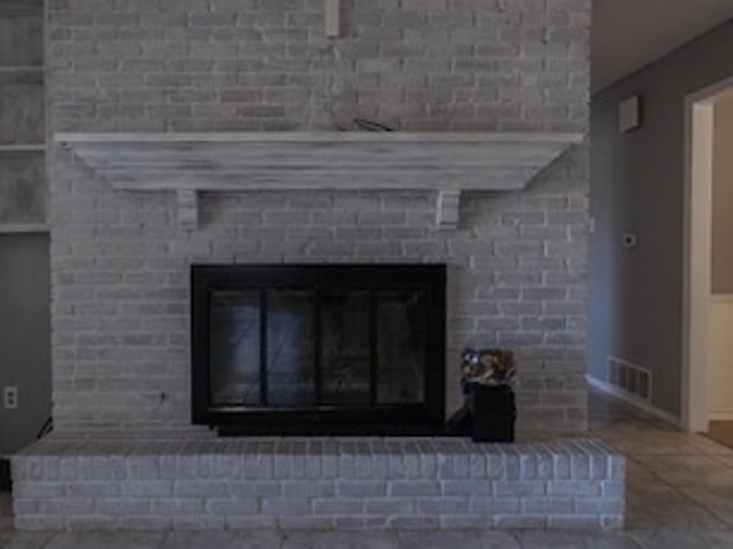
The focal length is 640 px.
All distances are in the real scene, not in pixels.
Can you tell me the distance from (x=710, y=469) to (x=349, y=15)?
2.85 m

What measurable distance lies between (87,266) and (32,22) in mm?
1299

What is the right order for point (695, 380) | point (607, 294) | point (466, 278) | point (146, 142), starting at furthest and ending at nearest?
1. point (607, 294)
2. point (695, 380)
3. point (466, 278)
4. point (146, 142)

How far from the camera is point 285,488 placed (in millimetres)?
2593

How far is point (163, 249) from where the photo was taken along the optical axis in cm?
285

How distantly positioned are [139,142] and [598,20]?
8.95 ft

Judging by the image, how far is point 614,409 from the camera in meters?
4.57

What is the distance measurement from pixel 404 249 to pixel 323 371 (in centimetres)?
66

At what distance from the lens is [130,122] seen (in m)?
2.77

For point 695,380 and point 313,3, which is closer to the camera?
point 313,3

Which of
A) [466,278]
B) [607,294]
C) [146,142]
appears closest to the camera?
[146,142]

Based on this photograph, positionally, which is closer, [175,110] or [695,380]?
[175,110]

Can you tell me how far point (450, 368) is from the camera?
2.98 m

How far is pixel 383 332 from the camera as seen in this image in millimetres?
2915

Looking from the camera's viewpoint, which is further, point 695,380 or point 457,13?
point 695,380

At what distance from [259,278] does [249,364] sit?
39 cm

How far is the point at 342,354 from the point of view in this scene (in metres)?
2.89

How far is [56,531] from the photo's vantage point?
253 centimetres

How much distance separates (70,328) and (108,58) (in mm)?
1229

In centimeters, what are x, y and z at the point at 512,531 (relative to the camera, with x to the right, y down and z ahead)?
(56, 101, 264)

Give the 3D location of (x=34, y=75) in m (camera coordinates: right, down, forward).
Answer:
(-1.61, -0.96, 2.95)

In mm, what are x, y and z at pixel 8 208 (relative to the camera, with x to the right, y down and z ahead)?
(-1809, -333, 3090)

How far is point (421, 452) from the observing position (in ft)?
8.68
